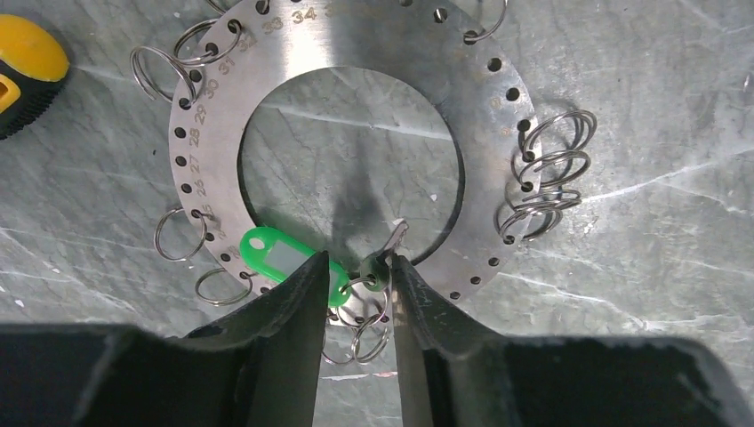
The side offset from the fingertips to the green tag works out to 3.5 centimetres to the left.
